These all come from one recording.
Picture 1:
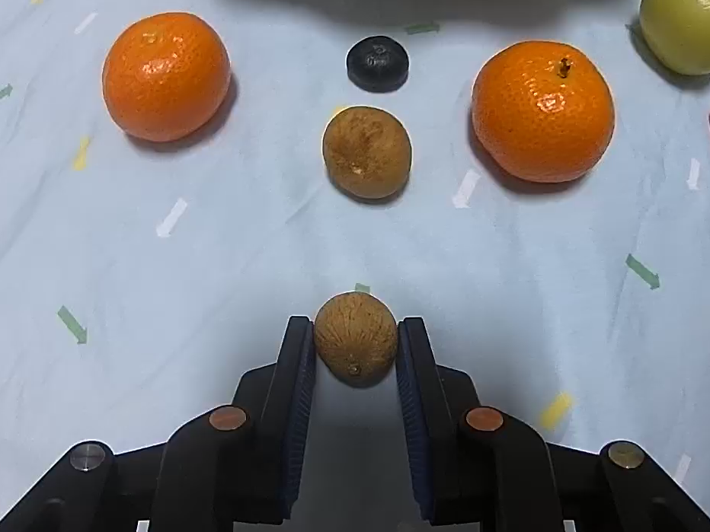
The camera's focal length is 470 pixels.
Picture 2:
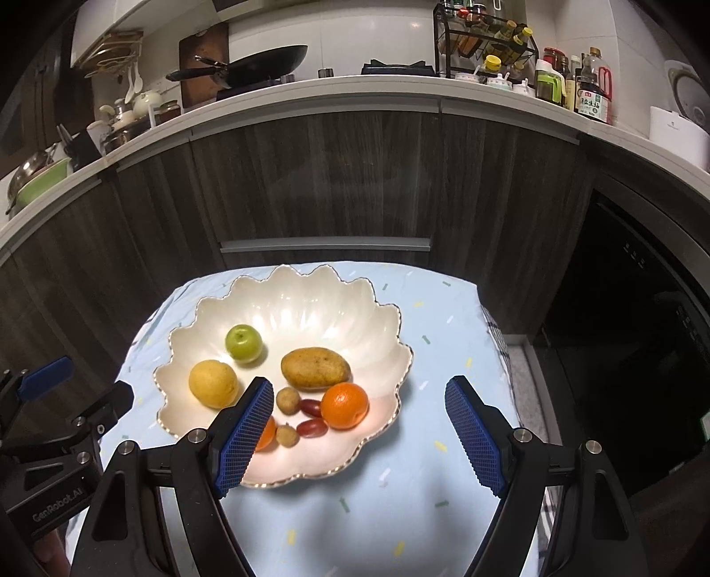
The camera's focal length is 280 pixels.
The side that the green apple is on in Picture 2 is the left.
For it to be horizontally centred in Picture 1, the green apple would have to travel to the left.
